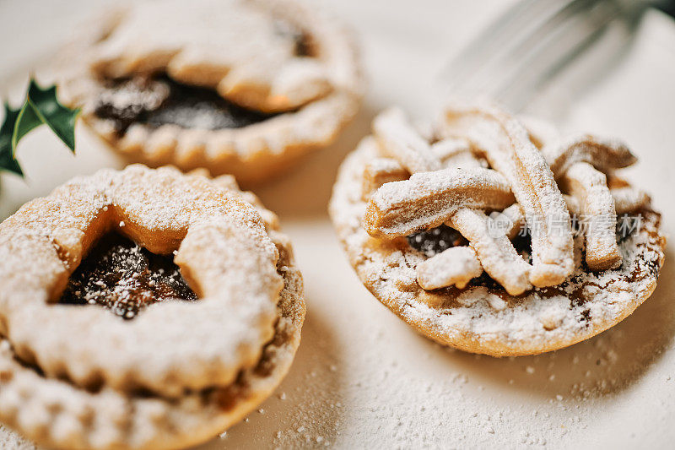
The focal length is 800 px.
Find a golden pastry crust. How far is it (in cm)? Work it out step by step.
Location: (491, 301)
Opposite edges: (344, 248), (630, 311)
Apparent size = √((630 - 344)² + (311 - 248)²) = 293 px
True size ≈ 5.9 cm
Distance from the camera = focal length · true size / apparent size = 800 · 5.9 / 293 = 16.1 cm
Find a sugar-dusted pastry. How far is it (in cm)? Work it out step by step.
Location: (497, 230)
Opposite edges: (335, 192), (659, 268)
Apparent size = √((659 - 335)² + (268 - 192)²) = 333 px
True size ≈ 6.8 cm
Distance from the camera = focal length · true size / apparent size = 800 · 6.8 / 333 = 16.3 cm
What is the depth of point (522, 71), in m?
0.220
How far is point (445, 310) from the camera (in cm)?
16.1
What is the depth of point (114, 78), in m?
0.213
